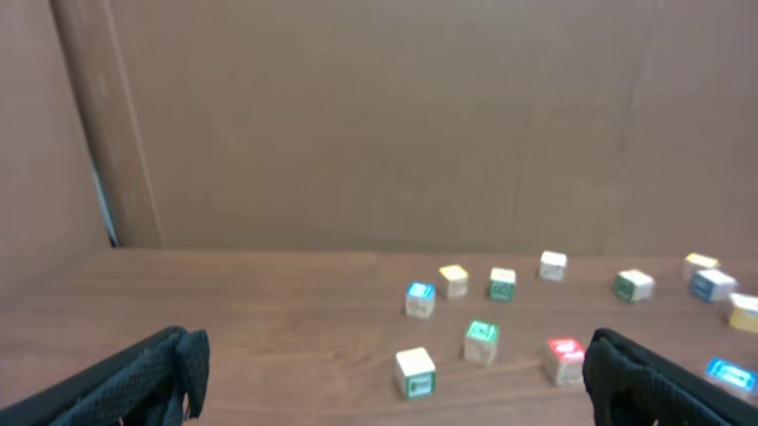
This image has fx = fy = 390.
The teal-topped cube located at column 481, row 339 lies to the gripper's right.
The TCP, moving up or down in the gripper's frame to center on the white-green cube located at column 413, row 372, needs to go 8.6 inches down.
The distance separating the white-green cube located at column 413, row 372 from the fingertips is 11.4 inches.
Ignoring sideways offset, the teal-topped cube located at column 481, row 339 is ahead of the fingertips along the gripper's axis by 9.1 inches.
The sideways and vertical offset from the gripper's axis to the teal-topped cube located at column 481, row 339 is 4.2 inches right and 8.7 inches down.
